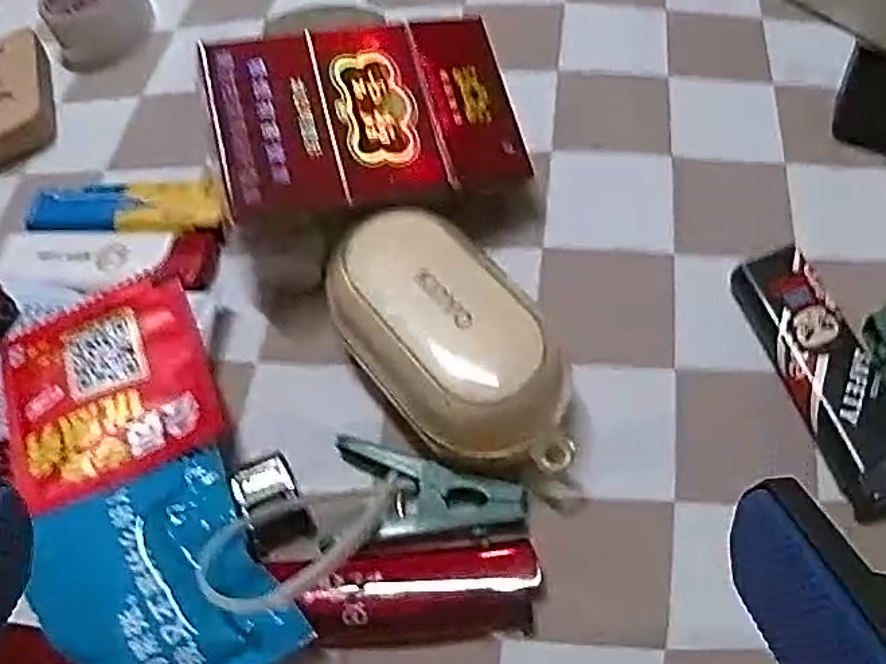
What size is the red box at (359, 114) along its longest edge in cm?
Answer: around 8.7 cm
